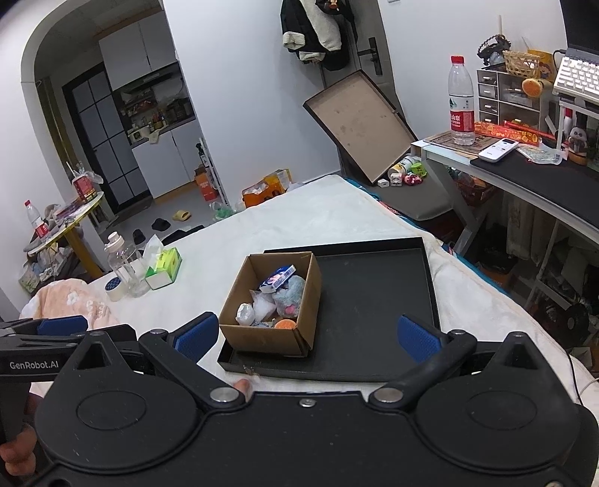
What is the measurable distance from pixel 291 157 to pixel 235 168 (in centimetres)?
40.4

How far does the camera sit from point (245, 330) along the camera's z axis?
455 millimetres

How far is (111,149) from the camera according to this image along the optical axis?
2.650 metres

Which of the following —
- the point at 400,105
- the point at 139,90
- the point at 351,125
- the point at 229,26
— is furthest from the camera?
the point at 139,90

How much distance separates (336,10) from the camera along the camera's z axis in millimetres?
1050

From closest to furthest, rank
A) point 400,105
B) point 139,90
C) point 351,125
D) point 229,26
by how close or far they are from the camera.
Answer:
point 351,125
point 400,105
point 229,26
point 139,90

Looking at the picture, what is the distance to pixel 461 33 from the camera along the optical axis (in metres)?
0.643

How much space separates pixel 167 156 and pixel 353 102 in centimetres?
232.9

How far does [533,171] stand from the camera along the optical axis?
1.351 feet

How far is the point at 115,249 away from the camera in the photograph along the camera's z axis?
2.424 feet

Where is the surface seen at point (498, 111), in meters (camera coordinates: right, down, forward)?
(0.557, -0.392, 0.602)

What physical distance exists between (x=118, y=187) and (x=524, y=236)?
3.879 metres

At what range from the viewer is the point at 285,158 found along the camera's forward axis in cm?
192.4

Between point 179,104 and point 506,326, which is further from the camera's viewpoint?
point 179,104

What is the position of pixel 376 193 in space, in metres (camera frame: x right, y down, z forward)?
(0.253, -0.192, 0.991)

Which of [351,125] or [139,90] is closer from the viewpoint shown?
[351,125]

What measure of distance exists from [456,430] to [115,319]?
3.043 feet

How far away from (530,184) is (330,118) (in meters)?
0.787

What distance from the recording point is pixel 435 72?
88.2 cm

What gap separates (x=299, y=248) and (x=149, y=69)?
284.4 centimetres

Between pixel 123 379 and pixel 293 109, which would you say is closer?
pixel 123 379

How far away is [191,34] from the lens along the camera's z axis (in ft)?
4.088

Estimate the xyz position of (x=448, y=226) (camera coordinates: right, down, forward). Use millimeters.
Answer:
(477, -66, 859)
